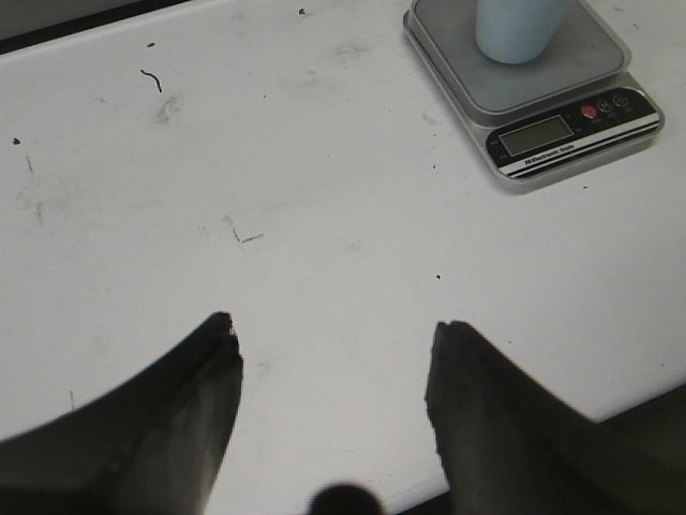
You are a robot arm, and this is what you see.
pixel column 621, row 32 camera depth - 49 cm
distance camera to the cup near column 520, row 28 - 38 cm
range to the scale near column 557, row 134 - 41 cm
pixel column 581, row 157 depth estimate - 40 cm
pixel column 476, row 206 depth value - 41 cm
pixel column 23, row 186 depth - 43 cm
